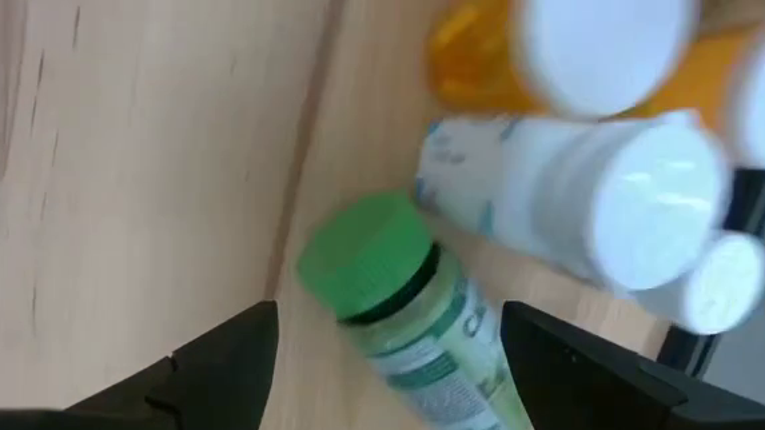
**Could you work out the full three-part move from my fingertips to the green bottle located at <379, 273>, in cm?**
left 0.3, up 0.2 and forward 2.3

**Right or left: which way to slide the gripper toward the white cap located at <709, 299>?**
right

**Tell me the along-axis distance from the gripper's tips to the white cap located at <709, 299>. (Unit: cm) Number only.**
2.7

**How far to the side of the end effector does the green cap located at <367, 247> lie, in cm?**
left 0.7

**Say the depth of the green cap located at <367, 247>. (Unit: cm) Number only.**
13.1

